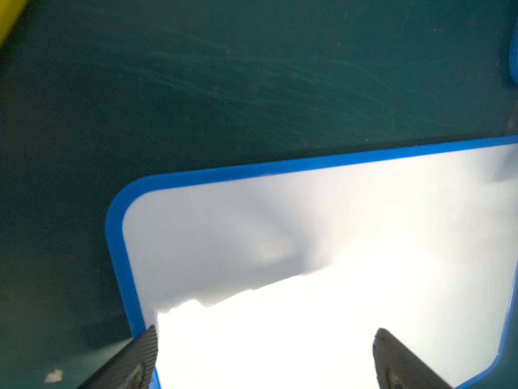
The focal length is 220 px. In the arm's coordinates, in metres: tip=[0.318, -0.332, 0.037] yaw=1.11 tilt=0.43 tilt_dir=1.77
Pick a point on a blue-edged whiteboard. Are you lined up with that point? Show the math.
Blue-edged whiteboard: at (270, 260)
Going straight down, the gripper lands at: (249, 295)
Error right in the image ≈ 0.013 m
Error up in the image ≈ 0.017 m
Image right, in the arm's axes = (cos(yaw), sin(yaw)) = (cos(1.11), sin(1.11)) = (0.445, 0.896)
Image up, in the arm's axes = (-sin(yaw), cos(yaw)) = (-0.896, 0.445)
Move = error right · image right + error up · image up = 0.013 · (0.445, 0.896) + 0.017 · (-0.896, 0.445) = (-0.009, 0.019) m
Target = tip + move = (0.318, -0.332) + (-0.009, 0.019) = (0.309, -0.313) m
Distance to move = √((-0.009)² + 0.019²) = 0.021 m
Lined up (within 0.02 m)? 0.021 ≥ 0.02, so no
